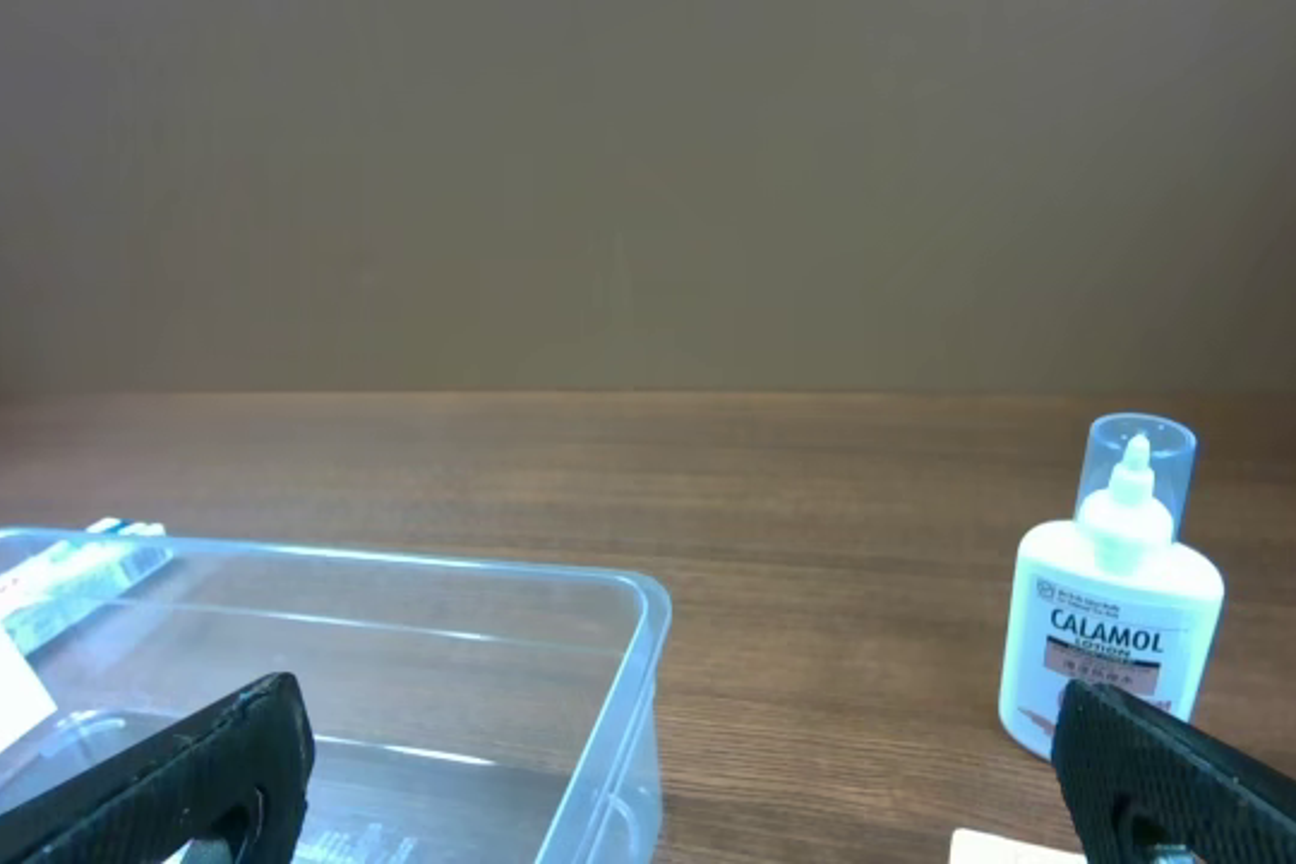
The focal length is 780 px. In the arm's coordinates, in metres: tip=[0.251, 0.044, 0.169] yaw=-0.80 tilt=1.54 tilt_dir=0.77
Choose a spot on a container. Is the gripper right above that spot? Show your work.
Container: pixel (474, 663)
Where the gripper would land: below the image
Gap right in the image ≈ -0.102 m
Gap up in the image ≈ 0.160 m
Image right, in the arm's axes = (cos(yaw), sin(yaw)) = (cos(-0.80), sin(-0.80)) = (0.697, -0.717)
Image up, in the arm's axes = (-sin(yaw), cos(yaw)) = (0.717, 0.697)
Move = gap right × image right + gap up × image up = -0.102 × (0.697, -0.717) + 0.160 × (0.717, 0.697) = (0.044, 0.185) m
Target = tip + move = (0.251, 0.044) + (0.044, 0.185) = (0.295, 0.229) m
Distance to move = √(0.044² + 0.185²) = 0.190 m
Lined up (within 0.02 m)? 0.190 ≥ 0.02, so no
